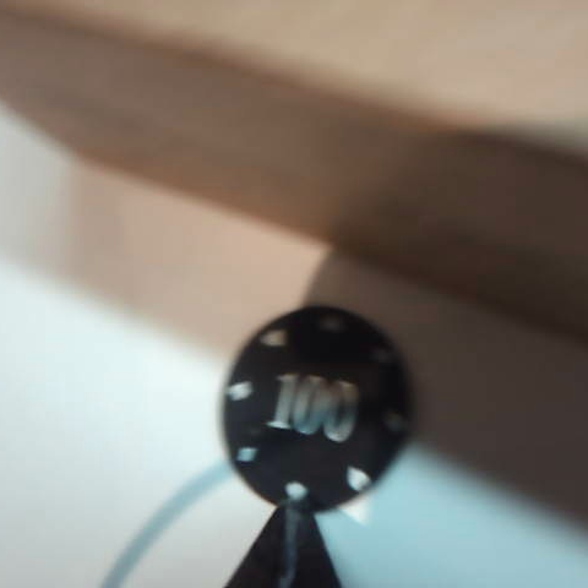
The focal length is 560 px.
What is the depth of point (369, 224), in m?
0.081
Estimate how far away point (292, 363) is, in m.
0.102
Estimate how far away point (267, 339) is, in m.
0.103
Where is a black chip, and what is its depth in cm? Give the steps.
Pixel: (316, 391)
Endpoints: (317, 306), (317, 508)
Span in pixels = 508 − 306 = 202 px
True span ≈ 3.5 cm
Depth = focal length × true span / span in pixels = 560 × 3.5 / 202 = 9.7 cm
